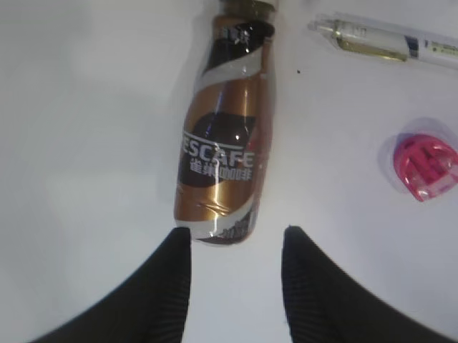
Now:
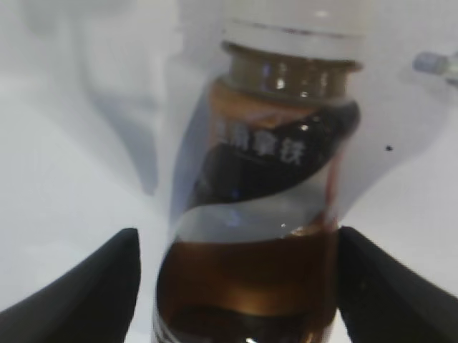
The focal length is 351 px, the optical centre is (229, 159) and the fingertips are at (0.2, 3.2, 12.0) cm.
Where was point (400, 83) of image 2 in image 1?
[302, 37]
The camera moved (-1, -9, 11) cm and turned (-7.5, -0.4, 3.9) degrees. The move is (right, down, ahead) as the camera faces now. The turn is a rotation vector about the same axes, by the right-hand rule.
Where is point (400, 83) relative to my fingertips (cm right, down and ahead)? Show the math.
In image 1: (302, 37)
Lens distortion: small
Corrected for the turn = (302, 37) rotated by (7.5, 0.4, -3.9) degrees = (298, -23)
Disparity in y = -23 - 83 = -106 px
Pixels from centre = -23 - 159 = -182 px
Depth = (focal length * move down - pixels from centre * move ahead) / disparity = (351 * (-9) - (-182) * 11) / (-106) = (-3159 - (-2002)) / (-106) = -1157 / (-106) = 10.9 cm
Right of the camera = (x - centre x) * depth / focal length = (400 - 229) * 10.9 / 351 = 5.3 cm
Down from the camera = (y - centre y) * depth / focal length = (83 - 159) * 10.9 / 351 = -2.4 cm
Offset = (right, down, depth) - fingertips = (5.3, -2.4, 10.9) - (0.2, 3.2, 12.0) = (5.1, -5.6, -1.1) cm
Between the fingers? no
